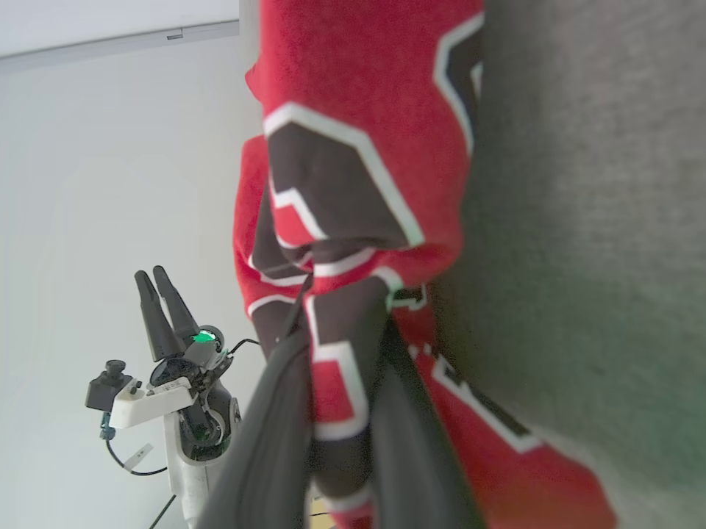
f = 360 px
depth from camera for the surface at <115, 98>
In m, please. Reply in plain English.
The surface at <115, 98> is at a depth of 0.801 meters.
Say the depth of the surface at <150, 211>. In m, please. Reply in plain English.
The camera sees the surface at <150, 211> at a depth of 0.811 meters.
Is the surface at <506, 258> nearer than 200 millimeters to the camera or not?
Yes.
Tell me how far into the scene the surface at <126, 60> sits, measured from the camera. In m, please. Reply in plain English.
Looking through the camera, the surface at <126, 60> is about 0.789 meters away.
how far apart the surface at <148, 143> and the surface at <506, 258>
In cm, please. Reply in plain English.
The Euclidean distance from the surface at <148, 143> to the surface at <506, 258> measures 94.4 centimeters.
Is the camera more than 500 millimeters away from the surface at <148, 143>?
Yes.
